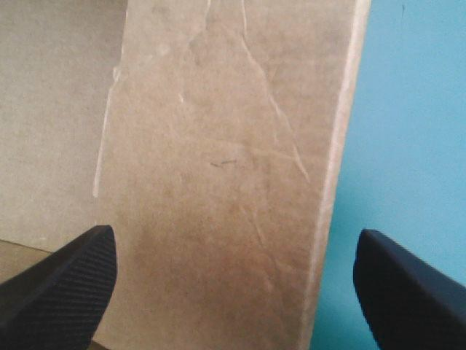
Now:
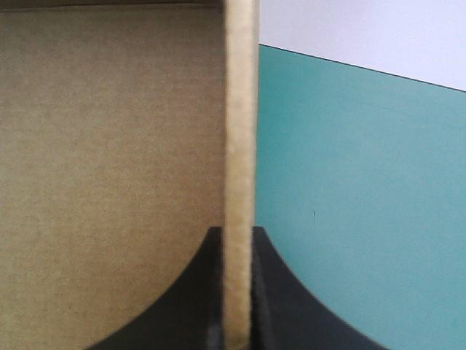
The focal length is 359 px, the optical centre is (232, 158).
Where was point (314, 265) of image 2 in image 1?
[380, 111]
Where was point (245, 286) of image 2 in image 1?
moved
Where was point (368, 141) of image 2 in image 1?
out of view
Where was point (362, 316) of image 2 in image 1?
[463, 197]
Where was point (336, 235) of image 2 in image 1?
[427, 53]
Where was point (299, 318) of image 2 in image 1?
on the gripper
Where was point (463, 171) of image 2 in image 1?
out of view
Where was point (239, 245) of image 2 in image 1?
moved
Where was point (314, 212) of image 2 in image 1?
[386, 10]
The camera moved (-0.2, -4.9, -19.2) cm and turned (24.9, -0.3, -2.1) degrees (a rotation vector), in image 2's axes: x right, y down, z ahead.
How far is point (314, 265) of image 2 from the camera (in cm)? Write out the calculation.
Match in image 1: (380, 111)
Lens distortion: small
Corrected for the turn = (380, 111) rotated by (-24.9, 0.3, 2.1) degrees = (387, 277)
Disparity in x = 387 − 314 = 73 px
Pixels from centre = 387 − 232 = 155 px
Depth = (focal length × move right − pixels from centre × move ahead) ÷ disparity = (359 × (-0.2) − 155 × (-19.2)) ÷ 73 = (-71.8 − (-2976)) ÷ 73 = 2904.2 ÷ 73 = 39.8 cm
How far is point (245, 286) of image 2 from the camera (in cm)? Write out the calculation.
Match in image 1: it moved, so can't triangulate
Estimated depth ≈ 8.3 cm
